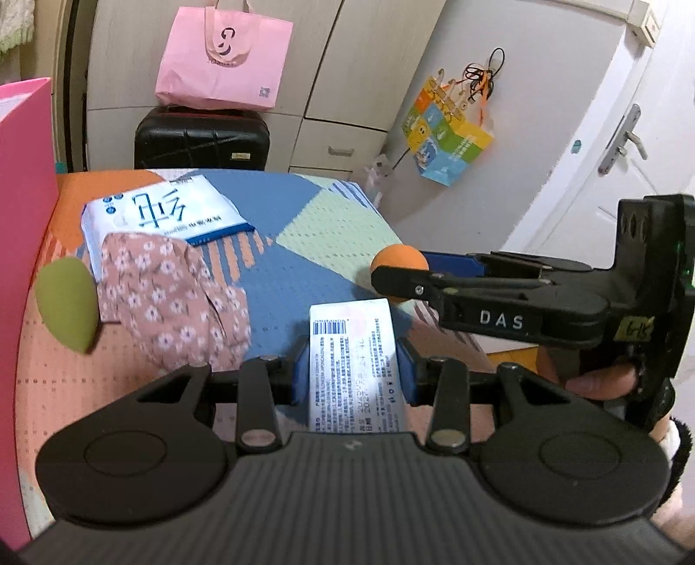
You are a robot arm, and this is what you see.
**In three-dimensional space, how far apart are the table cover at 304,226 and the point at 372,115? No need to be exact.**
roughly 925 mm

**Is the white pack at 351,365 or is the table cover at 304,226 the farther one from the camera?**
the table cover

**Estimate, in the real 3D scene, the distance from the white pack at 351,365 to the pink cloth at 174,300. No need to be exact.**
roughly 81 mm

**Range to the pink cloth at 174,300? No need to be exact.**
roughly 125 mm

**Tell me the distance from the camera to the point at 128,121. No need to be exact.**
roughly 697 mm

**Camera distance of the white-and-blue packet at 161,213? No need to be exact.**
roughly 207 mm

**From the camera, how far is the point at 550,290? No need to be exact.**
roughly 131 mm

